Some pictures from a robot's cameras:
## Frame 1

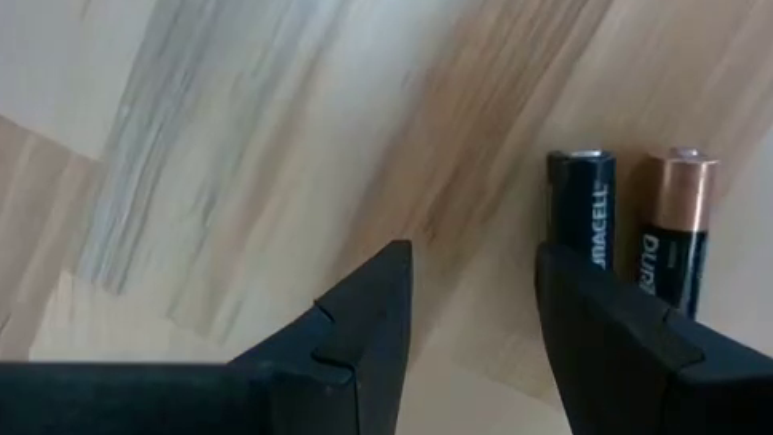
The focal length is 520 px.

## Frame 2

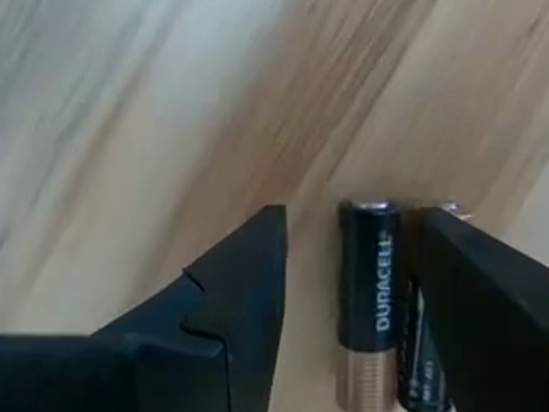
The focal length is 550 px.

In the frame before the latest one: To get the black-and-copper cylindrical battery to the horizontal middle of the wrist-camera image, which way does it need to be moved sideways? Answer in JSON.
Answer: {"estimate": "left"}
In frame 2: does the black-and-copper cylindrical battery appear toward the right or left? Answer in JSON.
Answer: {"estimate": "right"}
